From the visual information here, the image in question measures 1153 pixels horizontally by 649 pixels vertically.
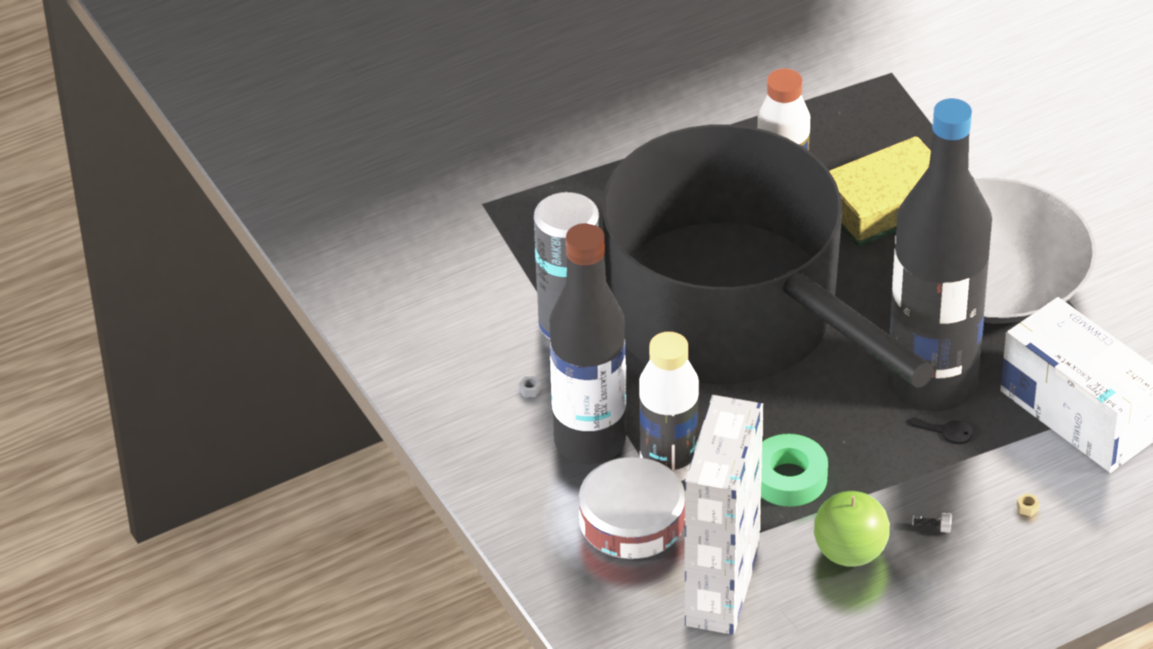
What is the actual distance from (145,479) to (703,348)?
113.1 cm

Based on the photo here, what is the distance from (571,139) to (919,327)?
0.45 meters

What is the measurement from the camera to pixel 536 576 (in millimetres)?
2836

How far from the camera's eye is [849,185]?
3.09 m

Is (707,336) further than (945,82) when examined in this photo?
No

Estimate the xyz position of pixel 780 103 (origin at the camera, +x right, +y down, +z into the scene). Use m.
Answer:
(0.174, -0.189, 3.035)

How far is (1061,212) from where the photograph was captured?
3065mm

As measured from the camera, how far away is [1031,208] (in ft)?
10.11

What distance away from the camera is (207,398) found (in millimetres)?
3876

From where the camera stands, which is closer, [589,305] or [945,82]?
[589,305]

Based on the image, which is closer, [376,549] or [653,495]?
[653,495]

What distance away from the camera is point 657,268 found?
10.077 ft

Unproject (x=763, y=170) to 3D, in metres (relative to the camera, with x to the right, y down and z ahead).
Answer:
(0.160, -0.133, 3.056)

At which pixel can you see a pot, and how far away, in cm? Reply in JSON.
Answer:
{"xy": [733, 237], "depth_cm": 309.6}

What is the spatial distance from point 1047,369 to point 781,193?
0.30 meters

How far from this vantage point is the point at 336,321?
9.973 ft

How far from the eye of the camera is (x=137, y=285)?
3.71 m

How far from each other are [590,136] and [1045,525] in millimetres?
595
